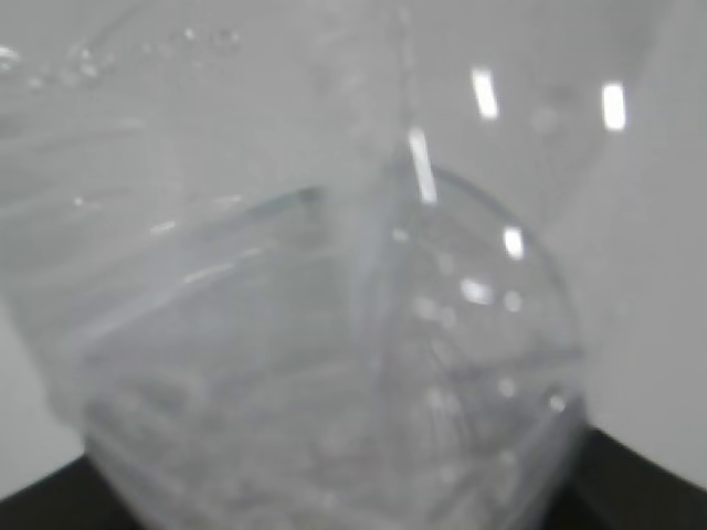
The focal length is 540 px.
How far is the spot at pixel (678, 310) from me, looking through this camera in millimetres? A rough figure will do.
263 mm

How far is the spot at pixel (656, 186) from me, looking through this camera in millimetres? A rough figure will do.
281 mm

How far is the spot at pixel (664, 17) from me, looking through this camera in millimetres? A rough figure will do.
300 mm

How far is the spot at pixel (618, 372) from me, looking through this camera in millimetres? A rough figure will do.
263 mm

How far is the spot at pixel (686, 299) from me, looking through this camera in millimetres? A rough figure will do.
262 mm

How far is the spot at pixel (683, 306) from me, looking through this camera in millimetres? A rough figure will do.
262 mm

